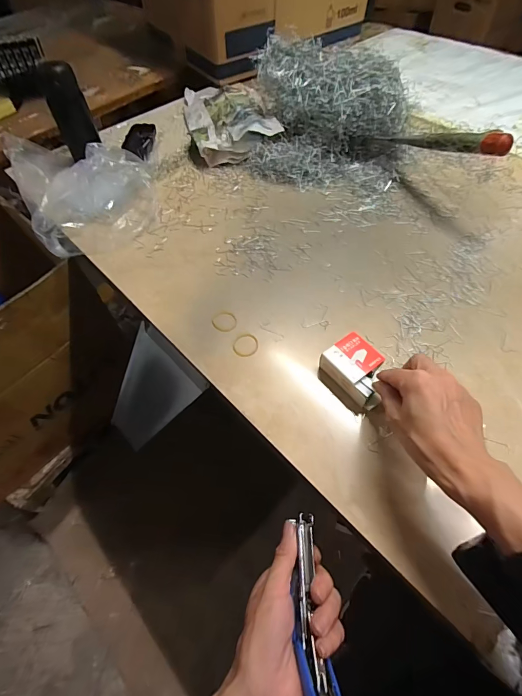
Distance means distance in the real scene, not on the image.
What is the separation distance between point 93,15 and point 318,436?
1501 mm

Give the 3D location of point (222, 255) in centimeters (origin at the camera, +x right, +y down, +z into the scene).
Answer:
(-5.9, -14.3, 54.7)

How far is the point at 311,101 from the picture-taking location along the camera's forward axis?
599 millimetres

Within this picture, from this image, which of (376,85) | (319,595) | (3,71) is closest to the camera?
(319,595)

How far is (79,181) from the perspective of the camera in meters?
0.59

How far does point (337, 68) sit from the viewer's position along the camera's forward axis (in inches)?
22.87

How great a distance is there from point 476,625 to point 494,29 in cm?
224.0

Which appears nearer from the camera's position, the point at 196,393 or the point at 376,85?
the point at 196,393

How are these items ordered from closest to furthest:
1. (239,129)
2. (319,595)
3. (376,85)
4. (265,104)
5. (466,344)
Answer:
1. (319,595)
2. (466,344)
3. (376,85)
4. (239,129)
5. (265,104)

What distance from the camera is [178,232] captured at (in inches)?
23.12

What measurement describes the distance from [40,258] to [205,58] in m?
0.64

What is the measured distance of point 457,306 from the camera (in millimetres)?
473

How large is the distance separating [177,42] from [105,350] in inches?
30.71

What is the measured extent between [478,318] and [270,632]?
1.388ft

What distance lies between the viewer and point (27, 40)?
810mm

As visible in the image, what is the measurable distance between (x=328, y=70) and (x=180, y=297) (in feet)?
1.48

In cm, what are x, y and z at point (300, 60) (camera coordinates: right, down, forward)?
(7.1, -52.3, 64.3)

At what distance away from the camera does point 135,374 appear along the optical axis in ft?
1.64

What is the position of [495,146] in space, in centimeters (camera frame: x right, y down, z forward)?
(30.5, -26.2, 46.1)

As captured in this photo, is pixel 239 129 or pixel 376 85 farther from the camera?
pixel 239 129

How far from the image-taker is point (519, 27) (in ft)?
5.33

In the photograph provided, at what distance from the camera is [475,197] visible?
1.954 ft

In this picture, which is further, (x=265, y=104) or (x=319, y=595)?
(x=265, y=104)
